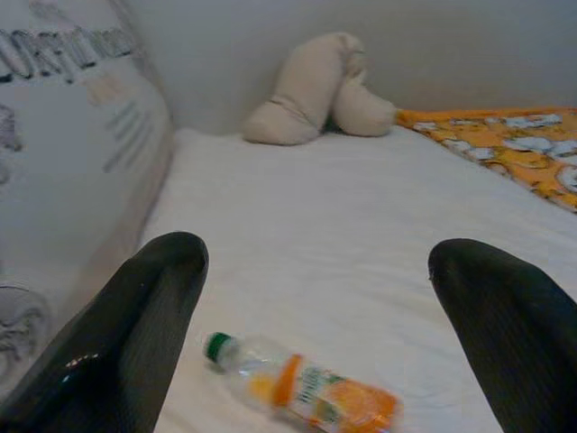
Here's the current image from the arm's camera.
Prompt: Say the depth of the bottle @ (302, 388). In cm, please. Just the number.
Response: 30.7

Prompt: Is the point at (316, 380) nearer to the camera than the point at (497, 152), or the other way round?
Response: point at (316, 380)

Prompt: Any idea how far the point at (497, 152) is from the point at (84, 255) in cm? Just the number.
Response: 95.4

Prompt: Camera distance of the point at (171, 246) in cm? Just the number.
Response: 9.0

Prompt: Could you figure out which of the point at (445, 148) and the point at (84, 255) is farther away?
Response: point at (445, 148)

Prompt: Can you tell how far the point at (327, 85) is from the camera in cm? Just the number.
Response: 105.1

